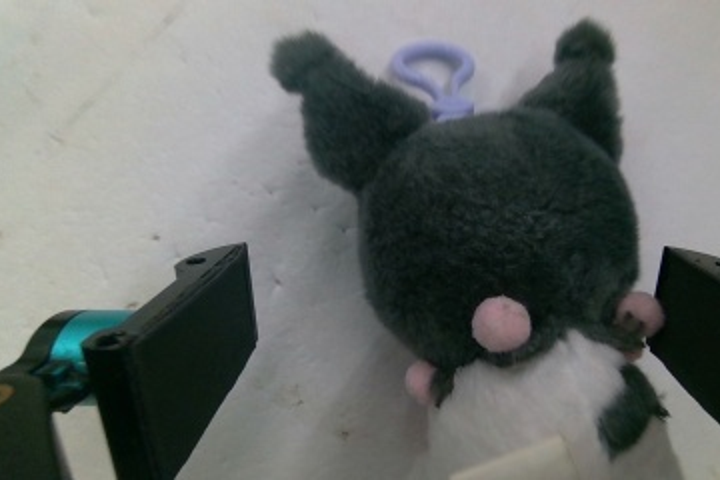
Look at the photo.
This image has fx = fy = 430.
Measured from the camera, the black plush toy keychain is 7.5 cm away.
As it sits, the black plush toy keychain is 5.6 cm tall.
